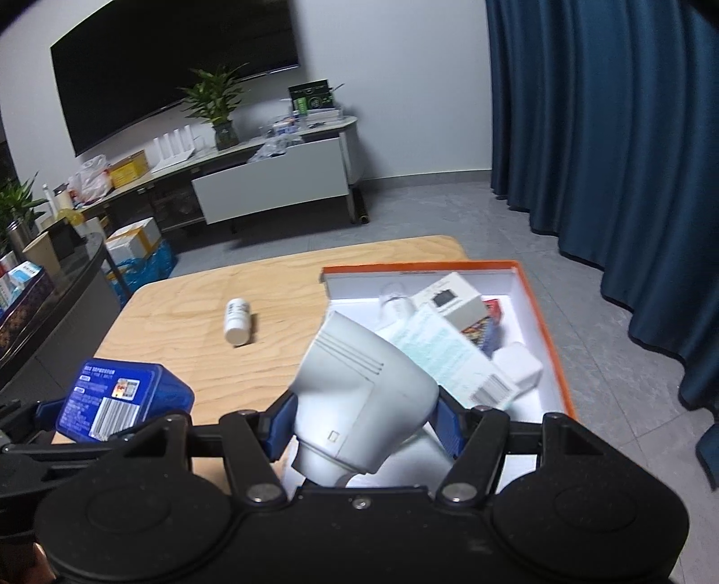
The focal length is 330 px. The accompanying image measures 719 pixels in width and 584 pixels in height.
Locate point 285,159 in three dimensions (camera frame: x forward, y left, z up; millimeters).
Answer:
(1070, 274, 555)

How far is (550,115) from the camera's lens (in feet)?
2.793

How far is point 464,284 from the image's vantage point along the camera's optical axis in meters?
0.306

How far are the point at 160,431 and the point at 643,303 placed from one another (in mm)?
989

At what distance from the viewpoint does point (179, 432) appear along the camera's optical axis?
7.5cm

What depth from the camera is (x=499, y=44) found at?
944mm

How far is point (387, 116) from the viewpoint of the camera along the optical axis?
1.381m

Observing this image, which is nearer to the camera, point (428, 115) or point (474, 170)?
point (428, 115)

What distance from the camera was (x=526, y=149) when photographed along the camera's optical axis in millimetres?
1122

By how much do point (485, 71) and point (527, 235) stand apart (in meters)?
0.840

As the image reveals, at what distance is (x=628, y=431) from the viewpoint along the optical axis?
541 mm

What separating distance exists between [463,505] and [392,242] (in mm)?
462

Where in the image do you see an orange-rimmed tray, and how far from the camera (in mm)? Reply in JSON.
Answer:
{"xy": [543, 324], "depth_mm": 267}

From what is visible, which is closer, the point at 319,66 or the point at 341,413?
the point at 341,413

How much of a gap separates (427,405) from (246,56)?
1585 millimetres

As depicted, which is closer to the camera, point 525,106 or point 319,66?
point 525,106

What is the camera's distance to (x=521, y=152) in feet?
3.744

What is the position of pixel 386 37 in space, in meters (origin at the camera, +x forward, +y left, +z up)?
(1.093, -0.105, 1.235)
